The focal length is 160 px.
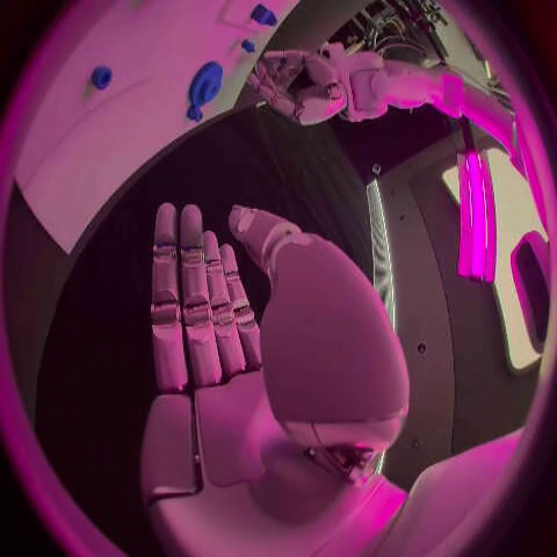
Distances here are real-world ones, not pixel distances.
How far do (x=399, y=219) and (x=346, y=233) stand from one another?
1.173 meters

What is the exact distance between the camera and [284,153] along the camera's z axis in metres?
0.939

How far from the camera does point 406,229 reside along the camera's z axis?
163.0 cm

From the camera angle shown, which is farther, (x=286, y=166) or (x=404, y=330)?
(x=404, y=330)

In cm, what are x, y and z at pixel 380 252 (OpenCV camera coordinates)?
(149.3, -28.4, 192.6)

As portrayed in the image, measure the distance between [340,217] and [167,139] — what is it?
1.489m

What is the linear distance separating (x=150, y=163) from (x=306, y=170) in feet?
3.882

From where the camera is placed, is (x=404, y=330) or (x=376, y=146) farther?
(x=376, y=146)

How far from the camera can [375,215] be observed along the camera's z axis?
86.86 inches

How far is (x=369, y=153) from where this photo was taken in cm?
212.8

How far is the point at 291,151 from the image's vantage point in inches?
40.34

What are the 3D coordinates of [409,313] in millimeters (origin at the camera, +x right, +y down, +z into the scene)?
(1491, 326, 1347)

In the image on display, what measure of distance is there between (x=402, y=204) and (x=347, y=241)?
1346mm

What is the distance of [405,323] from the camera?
135.0cm

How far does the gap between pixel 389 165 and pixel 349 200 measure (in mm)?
1442

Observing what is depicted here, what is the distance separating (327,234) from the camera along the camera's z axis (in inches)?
45.96

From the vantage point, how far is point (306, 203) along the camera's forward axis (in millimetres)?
1036

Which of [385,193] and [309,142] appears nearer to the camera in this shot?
[309,142]

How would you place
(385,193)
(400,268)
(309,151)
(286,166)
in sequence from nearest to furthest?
(286,166), (309,151), (400,268), (385,193)

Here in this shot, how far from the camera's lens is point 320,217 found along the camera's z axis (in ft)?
3.721

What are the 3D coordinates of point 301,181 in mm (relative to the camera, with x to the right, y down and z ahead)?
(187, -547, 1033)

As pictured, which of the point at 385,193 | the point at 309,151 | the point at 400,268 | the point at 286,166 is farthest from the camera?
the point at 385,193

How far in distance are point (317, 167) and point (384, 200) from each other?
1684 millimetres
